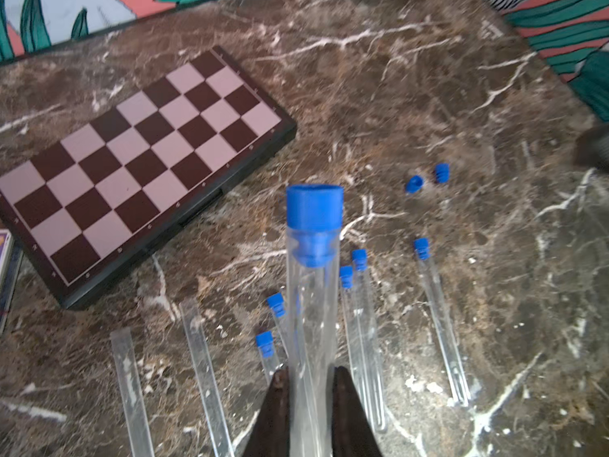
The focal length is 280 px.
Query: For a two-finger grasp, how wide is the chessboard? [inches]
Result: 5.8
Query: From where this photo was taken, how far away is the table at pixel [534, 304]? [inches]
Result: 12.2
